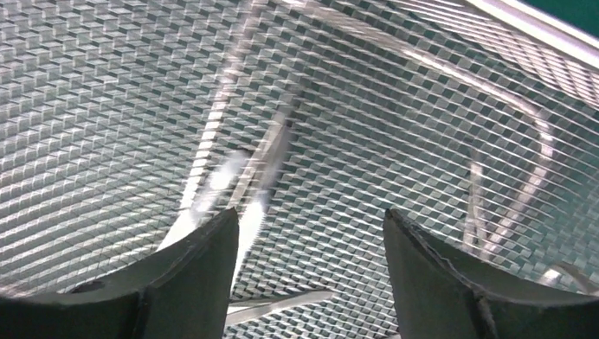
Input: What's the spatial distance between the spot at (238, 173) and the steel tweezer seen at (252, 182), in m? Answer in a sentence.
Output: The Euclidean distance from the spot at (238, 173) to the steel tweezer seen at (252, 182) measures 0.008m.
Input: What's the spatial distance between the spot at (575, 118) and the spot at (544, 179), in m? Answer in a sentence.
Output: The Euclidean distance from the spot at (575, 118) to the spot at (544, 179) measures 0.032m.
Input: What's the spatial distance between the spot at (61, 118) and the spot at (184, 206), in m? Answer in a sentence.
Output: The Euclidean distance from the spot at (61, 118) to the spot at (184, 206) measures 0.071m.
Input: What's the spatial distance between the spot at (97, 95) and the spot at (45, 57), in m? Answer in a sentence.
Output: The Euclidean distance from the spot at (97, 95) to the spot at (45, 57) measures 0.026m.
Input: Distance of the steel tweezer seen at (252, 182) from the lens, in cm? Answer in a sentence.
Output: Relative to the camera, the steel tweezer seen at (252, 182) sits at a depth of 18.8cm.
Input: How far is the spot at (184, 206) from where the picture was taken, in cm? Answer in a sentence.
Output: From the viewpoint of this photo, the spot at (184, 206) is 19.5cm away.
